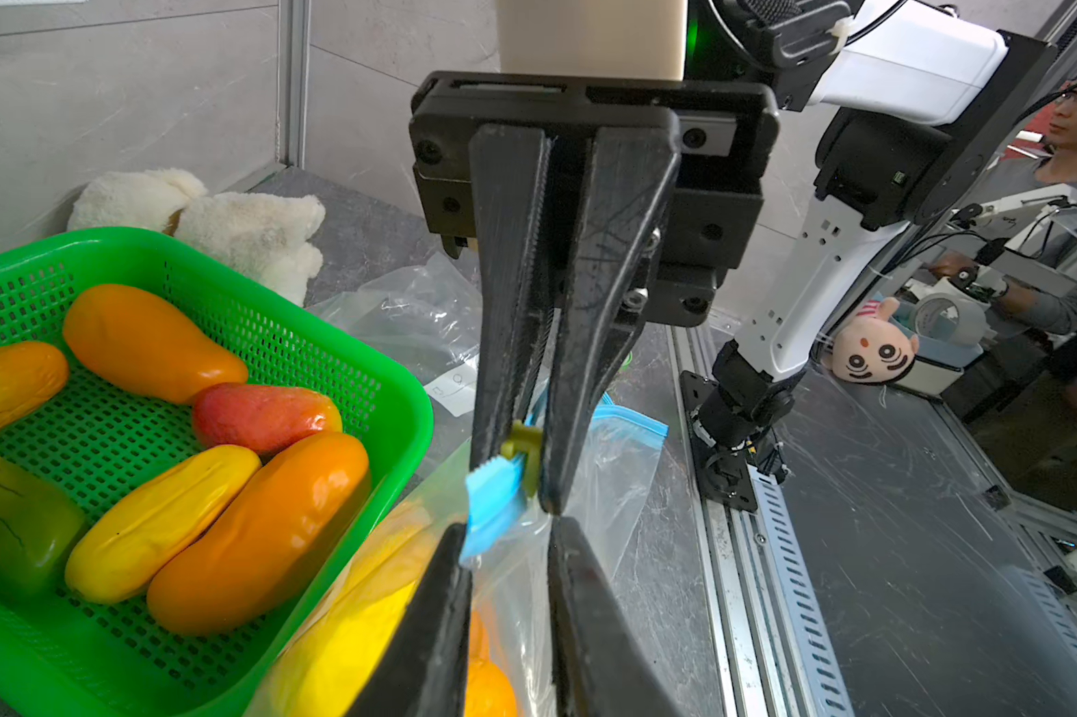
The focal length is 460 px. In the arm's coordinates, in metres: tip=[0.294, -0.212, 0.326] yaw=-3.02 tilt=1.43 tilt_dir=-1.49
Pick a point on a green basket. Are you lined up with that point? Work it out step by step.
Green basket: pixel (136, 434)
Where the gripper would land if lowered straight down: (511, 551)
Gap right in the picture ~ -0.252 m
Gap up in the picture ~ 0.205 m
Picture right, in the arm's axes = (cos(yaw), sin(yaw)) = (cos(-3.02), sin(-3.02)) = (-0.993, -0.121)
Picture up, in the arm's axes = (-sin(yaw), cos(yaw)) = (0.121, -0.993)
Move = gap right * picture right + gap up * picture up = -0.252 * (-0.993, -0.121) + 0.205 * (0.121, -0.993) = (0.275, -0.173) m
New position = tip + move = (0.294, -0.212) + (0.275, -0.173) = (0.569, -0.385) m
Distance to move = sqrt(0.275**2 + (-0.173)**2) = 0.325 m
Lined up (within 0.02 m)? 0.325 >= 0.02, so no
